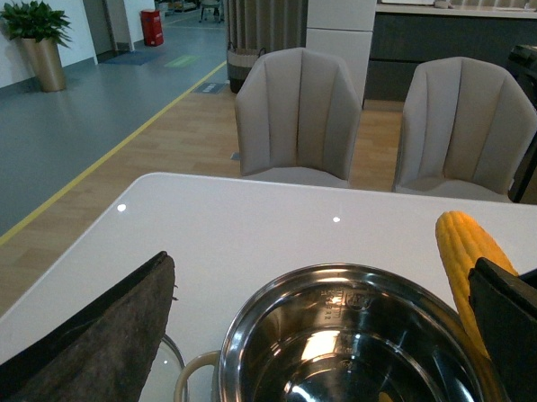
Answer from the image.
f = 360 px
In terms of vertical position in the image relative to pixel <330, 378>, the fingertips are further up.
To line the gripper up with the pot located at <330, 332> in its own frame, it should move 1.6 in right and 10.6 in down.
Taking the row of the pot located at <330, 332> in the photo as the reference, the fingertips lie above it.
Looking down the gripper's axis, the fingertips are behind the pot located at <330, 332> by 7.5 in.
